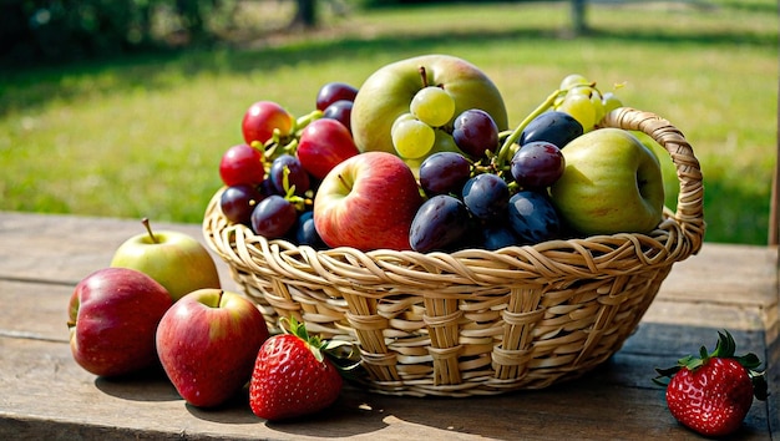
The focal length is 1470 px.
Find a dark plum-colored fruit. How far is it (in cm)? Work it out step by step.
Location: (551, 128)
Edges: (520, 135), (581, 125)
Apparent size = √((581 - 520)² + (135 - 125)²) = 62 px
Actual size ≈ 4.4 cm
Distance = focal length · actual size / apparent size = 1470 · 4.4 / 62 = 104.3 cm
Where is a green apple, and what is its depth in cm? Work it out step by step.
Location: (405, 86)
Edges: (353, 111), (490, 80)
Apparent size = √((490 - 353)² + (111 - 80)²) = 140 px
Actual size ≈ 10.6 cm
Distance = focal length · actual size / apparent size = 1470 · 10.6 / 140 = 111.3 cm
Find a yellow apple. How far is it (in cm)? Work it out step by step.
Location: (609, 184)
Edges: (563, 156), (662, 211)
Apparent size = √((662 - 563)² + (211 - 156)²) = 113 px
Actual size ≈ 7.8 cm
Distance = focal length · actual size / apparent size = 1470 · 7.8 / 113 = 101.5 cm
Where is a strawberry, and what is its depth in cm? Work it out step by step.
Location: (714, 388)
Edges: (669, 410), (760, 363)
Apparent size = √((760 - 669)² + (410 - 363)²) = 102 px
Actual size ≈ 6.8 cm
Distance = focal length · actual size / apparent size = 1470 · 6.8 / 102 = 98.0 cm
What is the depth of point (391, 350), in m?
1.031
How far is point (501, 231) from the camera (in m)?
1.000
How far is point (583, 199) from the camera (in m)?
1.008
